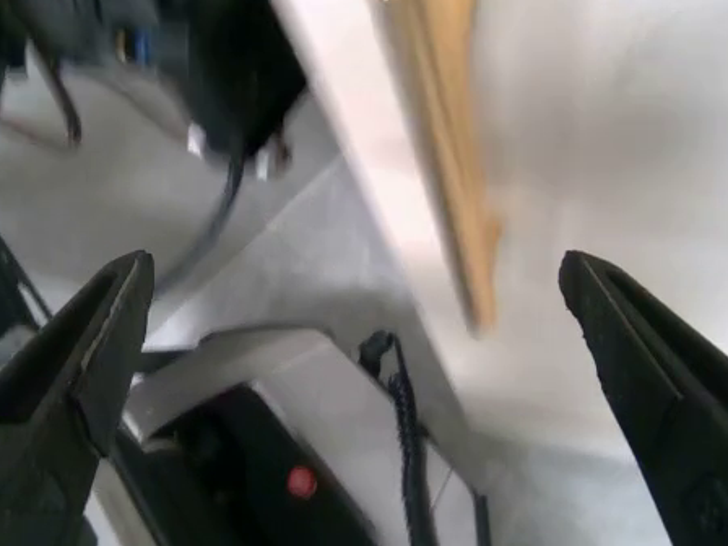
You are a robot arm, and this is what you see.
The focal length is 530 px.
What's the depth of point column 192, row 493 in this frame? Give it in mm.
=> Close to 577 millimetres.
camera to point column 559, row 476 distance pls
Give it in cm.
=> Somewhere near 67.9 centimetres.
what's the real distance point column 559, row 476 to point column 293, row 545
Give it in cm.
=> Around 34.7 centimetres, point to point.
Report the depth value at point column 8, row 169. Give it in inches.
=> It's about 24.2 inches away.
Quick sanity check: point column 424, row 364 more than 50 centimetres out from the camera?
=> Yes.
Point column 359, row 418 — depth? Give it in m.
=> Looks like 0.700 metres.
